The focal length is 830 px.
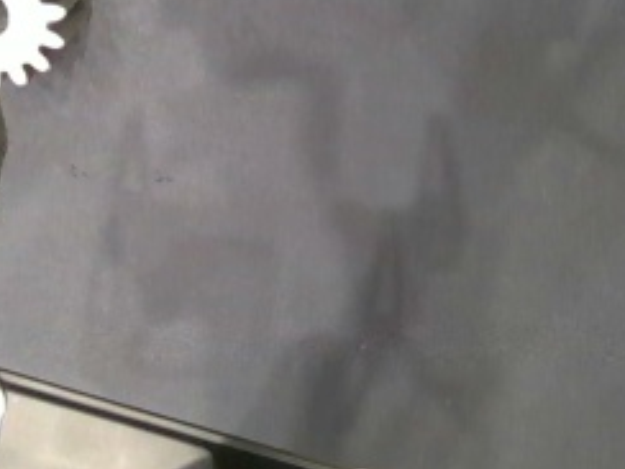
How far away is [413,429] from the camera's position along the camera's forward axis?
0.368m

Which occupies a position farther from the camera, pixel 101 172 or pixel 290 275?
pixel 290 275

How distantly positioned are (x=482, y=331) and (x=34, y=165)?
183 mm

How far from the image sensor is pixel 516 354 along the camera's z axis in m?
0.340

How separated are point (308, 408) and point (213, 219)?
103mm

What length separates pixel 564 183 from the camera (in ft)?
0.961

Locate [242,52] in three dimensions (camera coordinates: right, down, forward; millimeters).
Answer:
(-24, -60, 270)

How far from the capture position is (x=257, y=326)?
34.0 cm

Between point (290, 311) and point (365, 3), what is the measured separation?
130 millimetres

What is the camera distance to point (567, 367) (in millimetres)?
342

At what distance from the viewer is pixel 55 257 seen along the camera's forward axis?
0.326m

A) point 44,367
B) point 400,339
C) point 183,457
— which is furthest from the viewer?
point 183,457

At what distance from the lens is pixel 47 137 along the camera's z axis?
11.56 inches

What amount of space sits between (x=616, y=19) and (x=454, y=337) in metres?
0.137

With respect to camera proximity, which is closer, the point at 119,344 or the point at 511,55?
the point at 511,55

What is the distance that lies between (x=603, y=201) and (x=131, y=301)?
182 mm

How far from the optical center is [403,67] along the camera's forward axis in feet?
0.888

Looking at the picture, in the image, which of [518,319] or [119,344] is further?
[119,344]

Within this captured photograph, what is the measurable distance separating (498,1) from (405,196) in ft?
0.251

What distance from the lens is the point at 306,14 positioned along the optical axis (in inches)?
10.30

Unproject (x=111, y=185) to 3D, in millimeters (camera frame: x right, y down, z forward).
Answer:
(-75, -18, 305)

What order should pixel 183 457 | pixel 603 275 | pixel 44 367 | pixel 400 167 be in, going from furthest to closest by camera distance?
pixel 183 457
pixel 44 367
pixel 603 275
pixel 400 167

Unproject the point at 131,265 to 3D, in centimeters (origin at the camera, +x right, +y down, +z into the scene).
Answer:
(-7.1, 1.2, 32.6)
